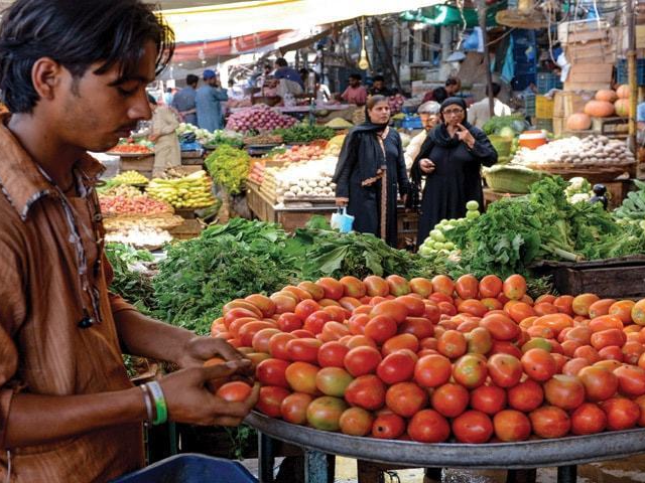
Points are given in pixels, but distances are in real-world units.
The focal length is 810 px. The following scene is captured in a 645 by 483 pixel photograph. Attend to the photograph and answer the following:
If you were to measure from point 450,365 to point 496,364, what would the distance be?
0.11m

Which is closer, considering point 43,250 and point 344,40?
point 43,250

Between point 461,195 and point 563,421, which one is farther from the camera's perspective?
point 461,195

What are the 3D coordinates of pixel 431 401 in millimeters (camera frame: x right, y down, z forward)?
(273, 402, 2018)

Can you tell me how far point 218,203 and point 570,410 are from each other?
1026cm

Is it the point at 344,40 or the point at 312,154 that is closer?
the point at 312,154

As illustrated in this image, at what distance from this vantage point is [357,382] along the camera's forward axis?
2.03 m

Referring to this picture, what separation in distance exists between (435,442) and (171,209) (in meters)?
8.10

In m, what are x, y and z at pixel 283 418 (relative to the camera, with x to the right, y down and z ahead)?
(-0.10, 0.46, 2.11)

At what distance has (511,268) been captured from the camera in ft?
14.4

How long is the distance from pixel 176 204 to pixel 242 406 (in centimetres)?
927

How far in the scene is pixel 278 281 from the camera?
4.06 metres

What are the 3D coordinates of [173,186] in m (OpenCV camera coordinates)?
(-2.01, -0.74, 10.96)

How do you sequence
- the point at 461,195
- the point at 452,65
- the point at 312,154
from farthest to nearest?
1. the point at 452,65
2. the point at 312,154
3. the point at 461,195

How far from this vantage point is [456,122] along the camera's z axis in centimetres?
727

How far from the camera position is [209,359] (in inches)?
80.3

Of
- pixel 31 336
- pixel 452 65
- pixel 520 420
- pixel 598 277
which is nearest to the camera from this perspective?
pixel 31 336

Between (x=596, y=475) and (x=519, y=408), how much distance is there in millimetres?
2649

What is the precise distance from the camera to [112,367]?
5.85ft

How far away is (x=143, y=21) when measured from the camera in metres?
1.63

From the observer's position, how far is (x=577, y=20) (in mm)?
13471

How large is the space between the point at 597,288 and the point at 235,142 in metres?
9.37

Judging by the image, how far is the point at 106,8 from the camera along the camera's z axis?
157 cm
